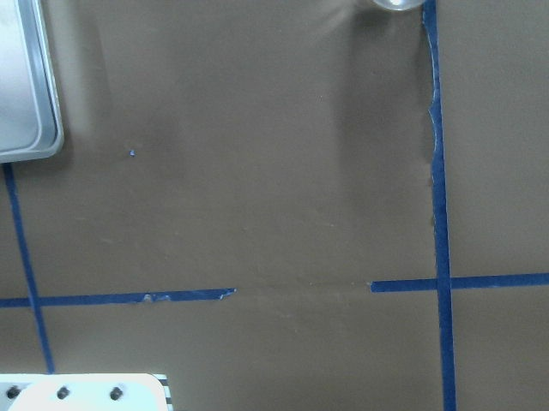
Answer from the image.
Find the depth of the surface at column 359, row 195. Answer in a sentence.

The camera is separated from the surface at column 359, row 195 by 13.0 inches.

depth of the surface at column 149, row 136
Answer in a sentence.

From the viewpoint of this photo, the surface at column 149, row 136 is 14.0 inches away.

Depth of the surface at column 460, row 203 from the viewer? Answer in a sentence.

The surface at column 460, row 203 sits 12.4 inches from the camera.

How far away from the viewer does the surface at column 123, row 51 sit? Answer in a sentence.

Along the camera's viewing axis, the surface at column 123, row 51 is 13.7 inches out.

In this picture, how far from the camera is the surface at column 157, row 280? Answer in a sentence.

The surface at column 157, row 280 sits 14.8 inches from the camera.

Please tell me the depth of the surface at column 124, row 222 as seen from the camera. Answer in a sentence.

As far as I can tell, the surface at column 124, row 222 is 14.7 inches from the camera.

How far away from the viewer does the surface at column 248, row 208 sit? Answer in a sentence.

From where the picture was taken, the surface at column 248, row 208 is about 13.7 inches away.

